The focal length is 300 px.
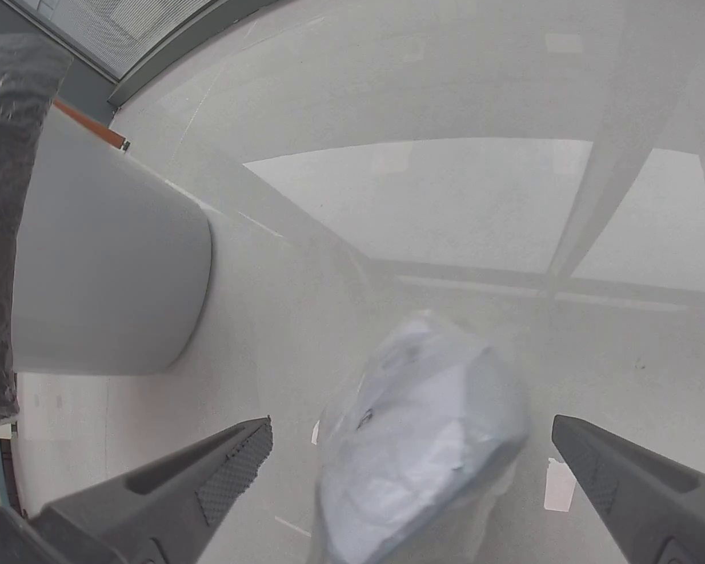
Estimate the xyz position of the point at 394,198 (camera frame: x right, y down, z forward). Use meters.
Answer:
(0.027, -0.055, 0.191)

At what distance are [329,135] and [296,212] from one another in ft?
0.225

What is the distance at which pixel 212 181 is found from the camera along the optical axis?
0.283 m

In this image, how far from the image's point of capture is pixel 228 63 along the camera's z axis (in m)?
0.366

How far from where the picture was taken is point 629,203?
0.123 m

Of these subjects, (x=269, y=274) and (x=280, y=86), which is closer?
(x=269, y=274)

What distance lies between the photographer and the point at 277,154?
0.245m

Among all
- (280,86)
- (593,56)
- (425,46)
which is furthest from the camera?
(280,86)

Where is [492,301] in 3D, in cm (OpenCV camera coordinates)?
(7.7, 1.1, 15.2)

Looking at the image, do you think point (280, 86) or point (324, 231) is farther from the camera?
point (280, 86)

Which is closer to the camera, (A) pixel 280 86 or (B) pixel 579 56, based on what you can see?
(B) pixel 579 56

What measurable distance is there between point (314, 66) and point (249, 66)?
12.7 centimetres

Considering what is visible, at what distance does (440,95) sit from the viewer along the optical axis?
19.4 cm

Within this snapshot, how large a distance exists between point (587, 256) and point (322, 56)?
29.8 cm

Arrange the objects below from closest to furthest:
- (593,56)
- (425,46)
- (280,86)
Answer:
(593,56) < (425,46) < (280,86)

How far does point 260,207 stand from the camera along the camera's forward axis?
0.240 metres

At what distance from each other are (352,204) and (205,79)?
393 millimetres

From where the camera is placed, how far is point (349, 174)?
21.0cm

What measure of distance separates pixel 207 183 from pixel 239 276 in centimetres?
12.1

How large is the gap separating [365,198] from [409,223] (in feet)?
0.125

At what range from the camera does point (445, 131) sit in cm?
18.6

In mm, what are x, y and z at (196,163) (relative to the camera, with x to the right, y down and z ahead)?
(-179, -130, 312)

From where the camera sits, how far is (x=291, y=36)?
30.0 centimetres
